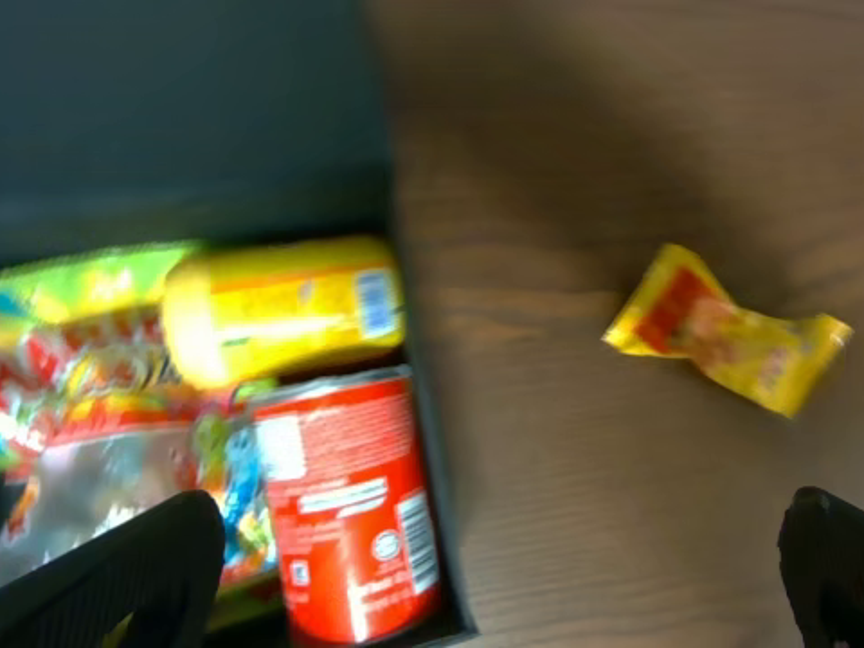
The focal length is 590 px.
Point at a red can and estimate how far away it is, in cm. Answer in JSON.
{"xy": [337, 438], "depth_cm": 22.7}
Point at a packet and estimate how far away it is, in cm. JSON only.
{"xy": [764, 353], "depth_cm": 30.7}
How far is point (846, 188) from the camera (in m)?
0.379
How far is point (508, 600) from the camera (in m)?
0.303
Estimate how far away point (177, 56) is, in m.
0.268
